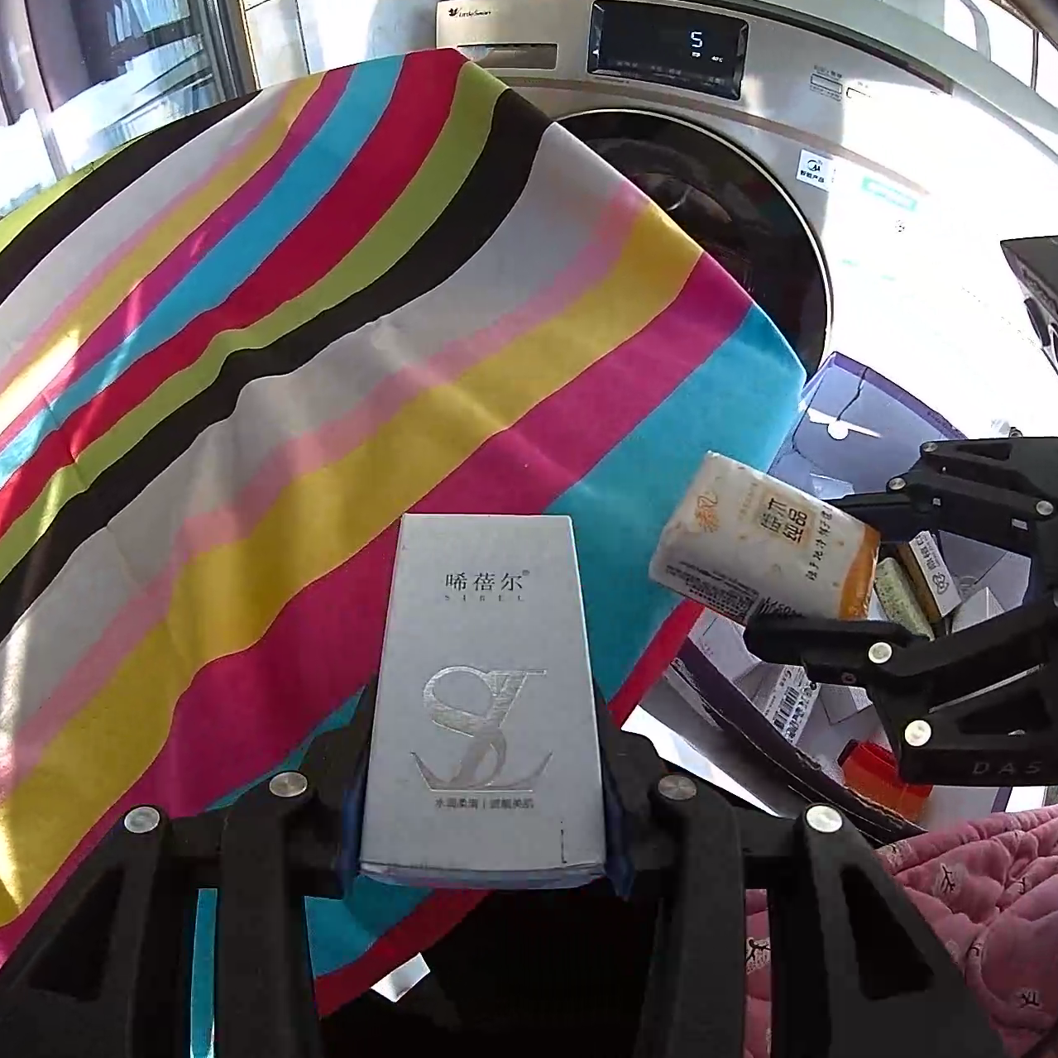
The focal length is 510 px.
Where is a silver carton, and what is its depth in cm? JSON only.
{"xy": [485, 783], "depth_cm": 8.7}
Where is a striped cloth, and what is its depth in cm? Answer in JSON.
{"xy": [126, 466], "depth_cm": 26.3}
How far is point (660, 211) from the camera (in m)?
0.288
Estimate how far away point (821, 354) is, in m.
0.494
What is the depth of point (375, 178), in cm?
34.5
